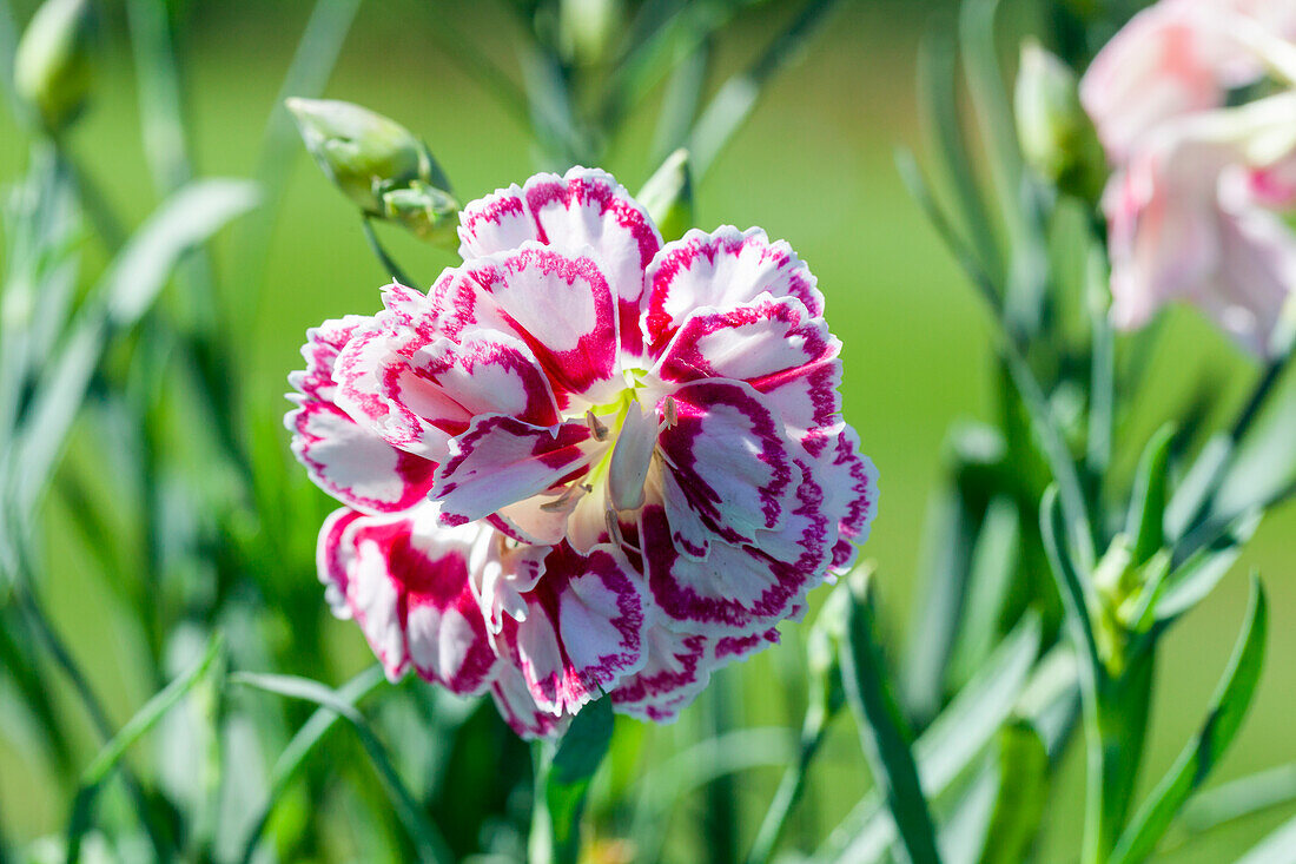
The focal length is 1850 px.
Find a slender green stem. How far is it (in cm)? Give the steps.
Location: (90, 707)
Edge pixels: (20, 580), (167, 858)
Span in pixels = sqrt((167 - 20)^2 + (858 - 580)^2) = 314 px
True span: about 3.2 cm
Distance = focal length * true span / span in pixels = 1850 * 3.2 / 314 = 18.9 cm
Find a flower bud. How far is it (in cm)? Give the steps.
Location: (377, 165)
Edge pixels: (295, 98), (453, 226)
Span in pixels = sqrt((453 - 295)^2 + (226 - 98)^2) = 203 px
True span: about 1.8 cm
Distance = focal length * true span / span in pixels = 1850 * 1.8 / 203 = 16.4 cm
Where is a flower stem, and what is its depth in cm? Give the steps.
Location: (1118, 747)
Edge pixels: (1098, 862), (1137, 657)
Span in pixels = sqrt((1137 - 1098)^2 + (862 - 657)^2) = 209 px
True span: about 2.1 cm
Distance = focal length * true span / span in pixels = 1850 * 2.1 / 209 = 18.6 cm
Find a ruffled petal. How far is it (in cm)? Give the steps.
Location: (438, 383)
Edge pixels: (337, 375), (553, 394)
Span in pixels = sqrt((553 - 337)^2 + (394 - 375)^2) = 217 px
True span: about 1.7 cm
Distance = focal length * true span / span in pixels = 1850 * 1.7 / 217 = 14.5 cm
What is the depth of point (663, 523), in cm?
15.3
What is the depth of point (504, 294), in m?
0.144
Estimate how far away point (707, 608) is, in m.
0.150
